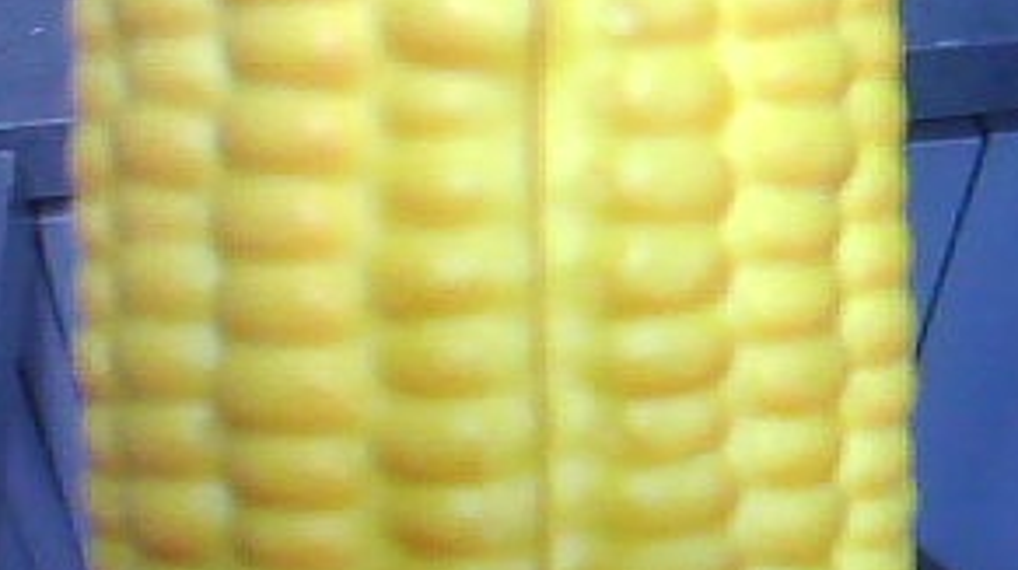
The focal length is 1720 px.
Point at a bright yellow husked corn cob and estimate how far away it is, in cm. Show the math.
Location: (495, 358)
Edges: (87, 319), (906, 308)
Span in pixels = √((906 - 87)² + (319 - 308)²) = 819 px
True span ≈ 4.4 cm
Depth = focal length × true span / span in pixels = 1720 × 4.4 / 819 = 9.2 cm
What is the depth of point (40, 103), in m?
0.65
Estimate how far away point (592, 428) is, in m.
0.09
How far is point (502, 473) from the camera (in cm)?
8.5
